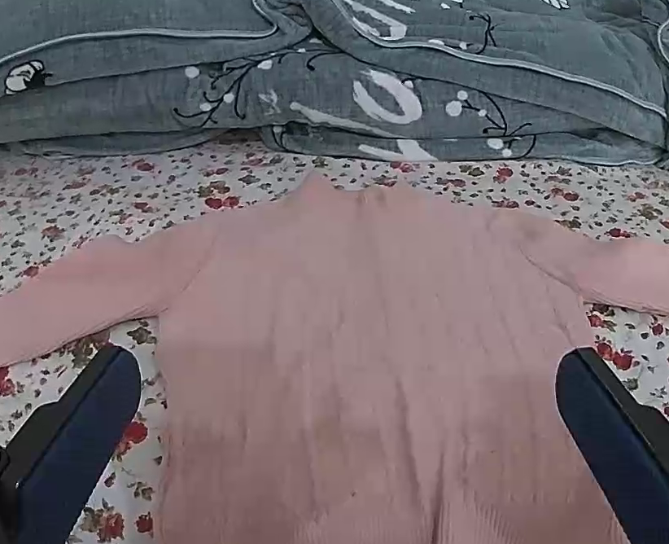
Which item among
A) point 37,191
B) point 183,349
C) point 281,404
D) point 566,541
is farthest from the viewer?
point 37,191

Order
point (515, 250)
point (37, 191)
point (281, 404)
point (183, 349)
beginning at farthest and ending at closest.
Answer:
point (37, 191), point (515, 250), point (183, 349), point (281, 404)

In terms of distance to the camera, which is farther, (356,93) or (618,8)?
(618,8)

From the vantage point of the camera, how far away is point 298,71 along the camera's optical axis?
61.0 cm

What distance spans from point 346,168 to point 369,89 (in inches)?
4.30

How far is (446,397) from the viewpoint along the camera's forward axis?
35.6 cm

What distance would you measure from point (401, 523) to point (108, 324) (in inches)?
11.48

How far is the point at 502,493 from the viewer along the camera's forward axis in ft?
0.981

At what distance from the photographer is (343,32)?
2.039 feet

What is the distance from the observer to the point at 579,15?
0.725 m

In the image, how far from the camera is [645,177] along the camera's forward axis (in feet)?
2.073

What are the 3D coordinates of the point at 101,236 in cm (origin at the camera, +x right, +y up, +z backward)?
(-26.0, 3.3, -51.2)

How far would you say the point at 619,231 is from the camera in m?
0.524

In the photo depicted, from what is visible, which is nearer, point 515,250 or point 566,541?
point 566,541

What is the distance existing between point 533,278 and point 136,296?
38.0 cm

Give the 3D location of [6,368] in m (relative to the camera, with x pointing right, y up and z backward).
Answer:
(-0.284, -0.094, -0.362)

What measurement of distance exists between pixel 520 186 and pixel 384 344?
1.104 feet

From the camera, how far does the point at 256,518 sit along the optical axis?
0.294m

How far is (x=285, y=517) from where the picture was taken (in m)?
0.295

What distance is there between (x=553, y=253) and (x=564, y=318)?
0.100 metres

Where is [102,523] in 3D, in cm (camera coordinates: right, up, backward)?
(-16.1, -18.0, -29.0)

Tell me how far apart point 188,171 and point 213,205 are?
3.86 inches

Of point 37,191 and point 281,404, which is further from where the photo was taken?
point 37,191
